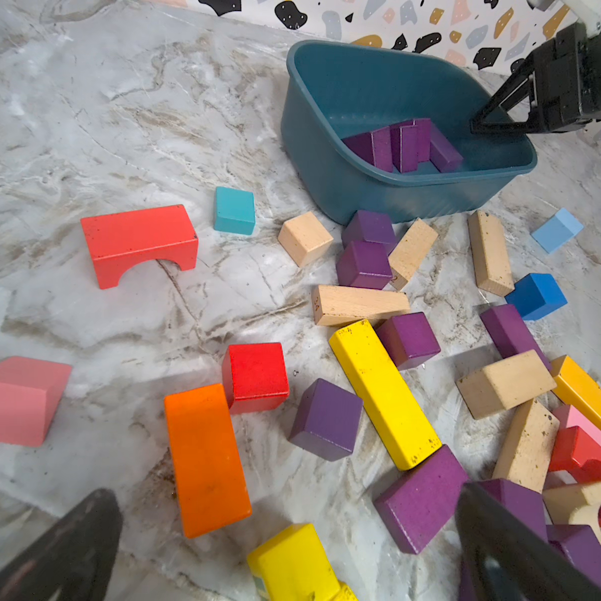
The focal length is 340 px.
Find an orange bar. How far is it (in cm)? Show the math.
Position in the image: (209, 472)
Edge pixels: (173, 468), (238, 453)
Size in the image = √((238 − 173)² + (468 − 453)²) = 67 px
Physical size ≈ 2.9 cm
Depth = focal length × physical size ÷ size in the image = 340 × 2.9 ÷ 67 = 14.7 cm
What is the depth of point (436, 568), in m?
0.189
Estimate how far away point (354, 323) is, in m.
0.225
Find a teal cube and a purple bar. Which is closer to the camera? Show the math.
Teal cube: at (232, 201), depth ≈ 24.3 cm
Purple bar: at (509, 332), depth ≈ 27.2 cm
Depths: 24.3 < 27.2
Closer: teal cube
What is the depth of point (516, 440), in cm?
23.1
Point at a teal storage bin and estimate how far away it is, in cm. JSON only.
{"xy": [359, 88], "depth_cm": 35.6}
